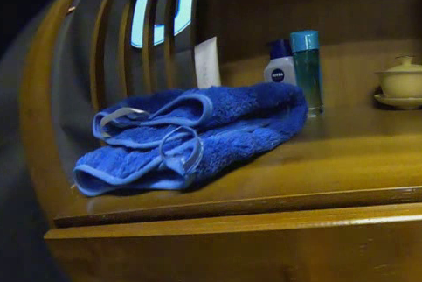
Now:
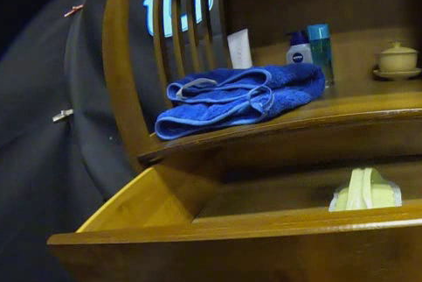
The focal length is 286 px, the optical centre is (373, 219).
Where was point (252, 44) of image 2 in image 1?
[223, 57]
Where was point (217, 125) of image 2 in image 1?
[134, 186]
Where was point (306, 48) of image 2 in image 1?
[288, 63]
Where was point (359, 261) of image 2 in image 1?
moved
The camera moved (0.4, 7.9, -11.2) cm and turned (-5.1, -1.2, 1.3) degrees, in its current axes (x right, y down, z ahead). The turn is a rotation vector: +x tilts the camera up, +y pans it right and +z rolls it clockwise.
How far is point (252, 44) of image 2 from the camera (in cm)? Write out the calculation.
Match in image 1: (223, 57)
Lens distortion: too large to triangulate
Depth by eye ≈ 44.6 cm
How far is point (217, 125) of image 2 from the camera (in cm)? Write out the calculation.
Match in image 1: (134, 186)
Lens distortion: too large to triangulate
Depth by eye ≈ 25.7 cm
